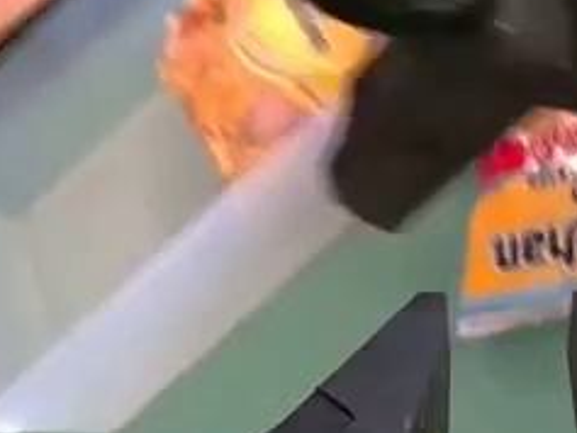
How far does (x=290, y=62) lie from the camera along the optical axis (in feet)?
1.188

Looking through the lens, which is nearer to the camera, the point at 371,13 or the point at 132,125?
the point at 371,13

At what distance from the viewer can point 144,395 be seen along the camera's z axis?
0.364 metres

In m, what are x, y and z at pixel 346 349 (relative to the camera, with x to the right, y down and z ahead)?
(0.024, 0.054, 0.325)

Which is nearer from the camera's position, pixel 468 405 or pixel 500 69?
pixel 500 69

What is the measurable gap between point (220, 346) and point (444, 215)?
4.53 inches

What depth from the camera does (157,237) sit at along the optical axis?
0.416 metres

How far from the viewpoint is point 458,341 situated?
0.974ft

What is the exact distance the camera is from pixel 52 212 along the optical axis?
0.475 meters

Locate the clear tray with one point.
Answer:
[69, 256]

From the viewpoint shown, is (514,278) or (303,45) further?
(303,45)

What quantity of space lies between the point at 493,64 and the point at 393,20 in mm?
19

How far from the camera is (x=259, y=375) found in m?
0.345

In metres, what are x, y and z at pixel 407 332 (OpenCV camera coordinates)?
(0.014, 0.013, 0.092)

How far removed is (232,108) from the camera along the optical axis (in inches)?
14.57

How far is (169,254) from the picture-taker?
0.313 metres

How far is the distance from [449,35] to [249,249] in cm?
20.8
